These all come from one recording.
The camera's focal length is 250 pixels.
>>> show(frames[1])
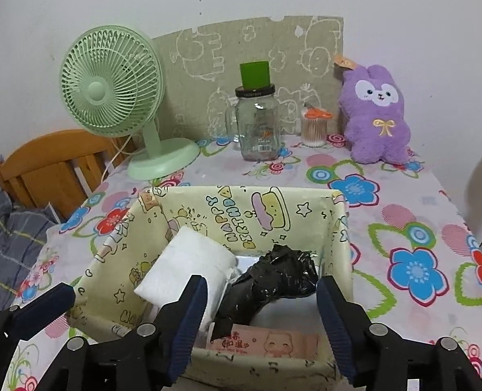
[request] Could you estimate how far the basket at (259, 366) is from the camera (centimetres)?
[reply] 9.9
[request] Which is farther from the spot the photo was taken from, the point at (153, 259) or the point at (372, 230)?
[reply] point at (372, 230)
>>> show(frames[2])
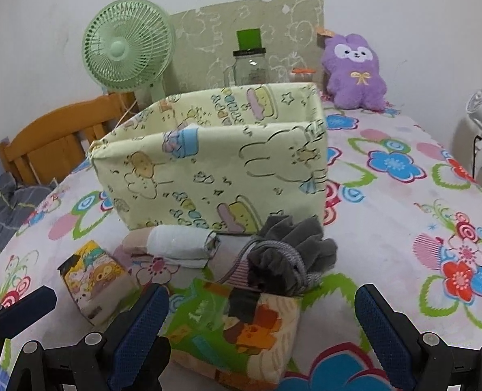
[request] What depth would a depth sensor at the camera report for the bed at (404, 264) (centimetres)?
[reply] 15.5
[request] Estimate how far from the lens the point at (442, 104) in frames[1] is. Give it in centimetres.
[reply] 43.4
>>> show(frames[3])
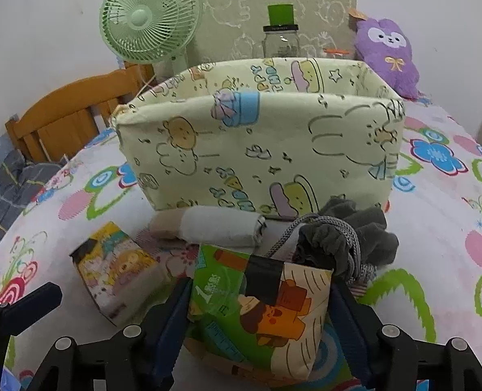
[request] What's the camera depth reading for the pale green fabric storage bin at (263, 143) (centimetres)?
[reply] 14.7
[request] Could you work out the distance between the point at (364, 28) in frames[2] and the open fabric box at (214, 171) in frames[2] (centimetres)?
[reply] 61.4
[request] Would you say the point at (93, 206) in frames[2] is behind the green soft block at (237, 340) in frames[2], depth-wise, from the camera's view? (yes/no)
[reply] Yes.
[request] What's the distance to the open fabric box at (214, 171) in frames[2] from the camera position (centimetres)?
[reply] 17.7
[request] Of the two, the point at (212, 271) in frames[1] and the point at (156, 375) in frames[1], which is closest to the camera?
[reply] point at (156, 375) in frames[1]
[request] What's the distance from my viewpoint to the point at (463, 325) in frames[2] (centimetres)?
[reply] 10.0
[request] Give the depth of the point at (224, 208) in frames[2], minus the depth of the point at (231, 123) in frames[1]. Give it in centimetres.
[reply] -39.5
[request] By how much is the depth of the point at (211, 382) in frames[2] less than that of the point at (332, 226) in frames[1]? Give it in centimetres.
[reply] 7.1
